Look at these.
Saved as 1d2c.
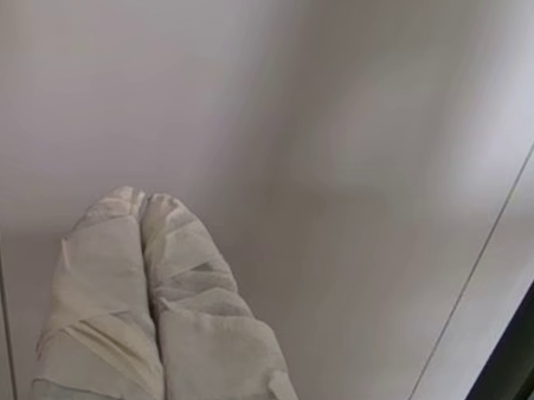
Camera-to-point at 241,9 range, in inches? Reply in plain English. Its depth is about 22.3 in.
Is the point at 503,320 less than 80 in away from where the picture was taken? Yes.
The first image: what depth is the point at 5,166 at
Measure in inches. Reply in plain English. Around 23.8 in.
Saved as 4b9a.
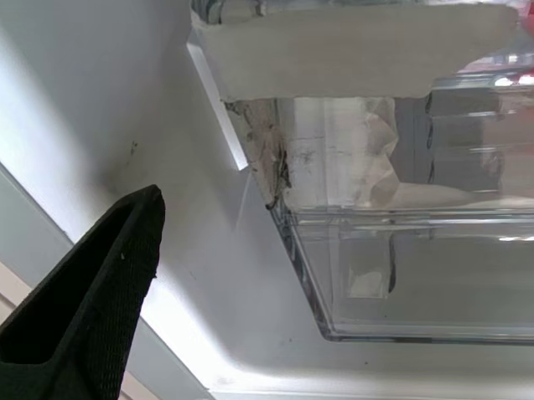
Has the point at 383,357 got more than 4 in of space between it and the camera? Yes.
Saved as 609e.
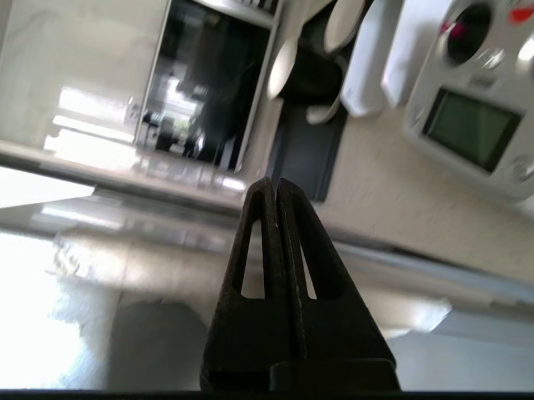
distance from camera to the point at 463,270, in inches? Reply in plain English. 12.5 in or so.
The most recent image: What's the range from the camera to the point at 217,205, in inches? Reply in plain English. I'd estimate 30.2 in.
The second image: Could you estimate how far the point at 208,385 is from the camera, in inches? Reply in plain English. 8.9 in from the camera.
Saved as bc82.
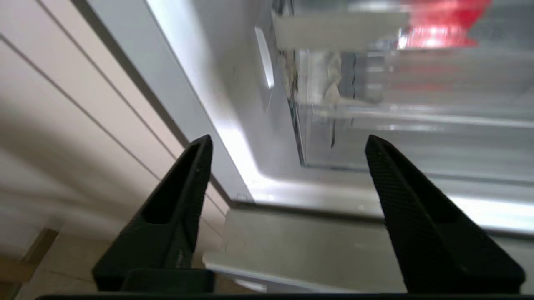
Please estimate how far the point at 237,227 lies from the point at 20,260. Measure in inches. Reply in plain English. Roughly 49.3 in.
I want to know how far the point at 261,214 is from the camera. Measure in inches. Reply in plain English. Approximately 10.9 in.
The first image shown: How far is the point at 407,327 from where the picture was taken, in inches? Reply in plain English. Roughly 33.3 in.
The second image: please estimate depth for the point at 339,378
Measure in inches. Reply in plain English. Maybe 8.2 in.
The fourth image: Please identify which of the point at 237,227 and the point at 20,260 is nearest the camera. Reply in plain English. The point at 237,227 is closest.
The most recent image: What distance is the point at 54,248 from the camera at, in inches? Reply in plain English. 43.3 in from the camera.
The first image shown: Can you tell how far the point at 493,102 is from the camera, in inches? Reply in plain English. It's 26.5 in away.
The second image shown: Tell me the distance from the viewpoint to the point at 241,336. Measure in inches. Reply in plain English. It's about 8.7 in away.
